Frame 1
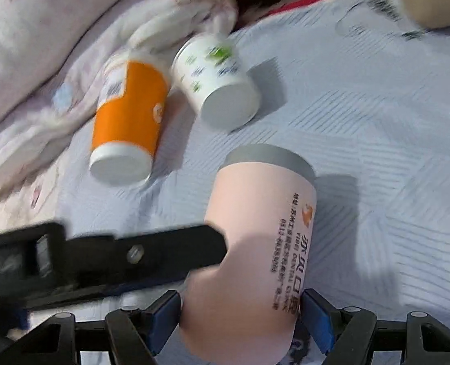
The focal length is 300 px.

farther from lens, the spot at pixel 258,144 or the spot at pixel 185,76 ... the spot at pixel 185,76
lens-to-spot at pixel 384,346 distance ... 3.0 in
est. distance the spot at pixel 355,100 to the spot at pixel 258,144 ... 5.3 in
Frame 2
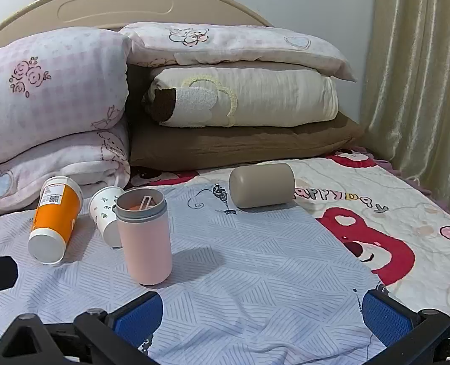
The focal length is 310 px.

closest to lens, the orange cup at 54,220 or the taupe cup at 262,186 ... the orange cup
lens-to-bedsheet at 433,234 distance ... 21.4 in
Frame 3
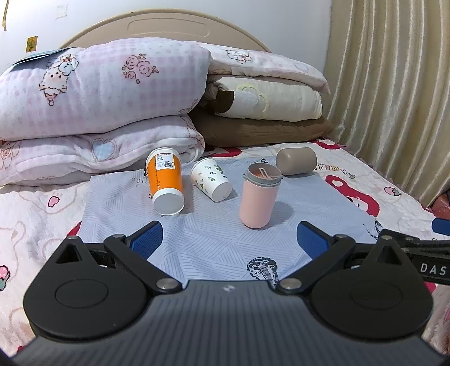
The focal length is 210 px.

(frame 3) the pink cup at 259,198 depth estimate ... 13.7 in
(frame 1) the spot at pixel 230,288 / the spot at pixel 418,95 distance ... 8.3 in
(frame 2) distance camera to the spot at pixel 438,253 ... 19.0 in
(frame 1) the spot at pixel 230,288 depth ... 4.6 in
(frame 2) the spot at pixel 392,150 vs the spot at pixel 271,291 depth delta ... 34.4 in
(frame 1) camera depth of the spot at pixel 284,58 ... 11.9 in
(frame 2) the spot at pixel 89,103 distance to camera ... 21.4 in
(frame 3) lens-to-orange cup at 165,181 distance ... 15.0 in
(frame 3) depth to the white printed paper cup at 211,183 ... 16.9 in
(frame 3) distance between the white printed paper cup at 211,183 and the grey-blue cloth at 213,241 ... 5.0 in
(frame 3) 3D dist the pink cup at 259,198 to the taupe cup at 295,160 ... 10.1 in
